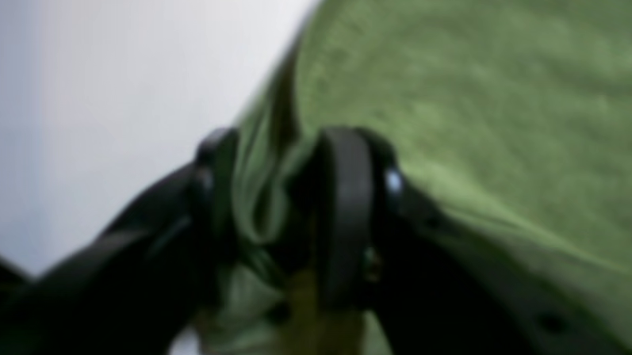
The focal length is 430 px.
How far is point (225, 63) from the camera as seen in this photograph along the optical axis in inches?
5.16

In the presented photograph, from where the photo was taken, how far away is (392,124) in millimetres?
127

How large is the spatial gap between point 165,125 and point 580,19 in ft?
0.427

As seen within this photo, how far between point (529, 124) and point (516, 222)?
3.0 centimetres

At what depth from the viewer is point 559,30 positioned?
0.443 ft

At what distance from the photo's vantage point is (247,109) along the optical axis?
130 mm

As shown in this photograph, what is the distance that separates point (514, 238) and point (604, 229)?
29 mm

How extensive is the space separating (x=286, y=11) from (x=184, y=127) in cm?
4.8

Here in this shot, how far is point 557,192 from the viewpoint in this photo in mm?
134

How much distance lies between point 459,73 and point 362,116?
3.3cm

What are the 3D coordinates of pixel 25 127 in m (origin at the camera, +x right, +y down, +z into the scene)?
(-0.088, -0.015, 0.124)

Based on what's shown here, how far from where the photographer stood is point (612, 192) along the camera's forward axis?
0.135 meters

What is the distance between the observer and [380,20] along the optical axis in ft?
0.420

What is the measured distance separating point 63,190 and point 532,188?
0.140 meters

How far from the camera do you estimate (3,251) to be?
0.396 feet

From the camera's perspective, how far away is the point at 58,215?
0.123 meters

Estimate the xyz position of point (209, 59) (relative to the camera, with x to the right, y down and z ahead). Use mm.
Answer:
(-33, -36, 131)

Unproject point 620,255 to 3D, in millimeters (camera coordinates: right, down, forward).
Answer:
(91, 23, 135)
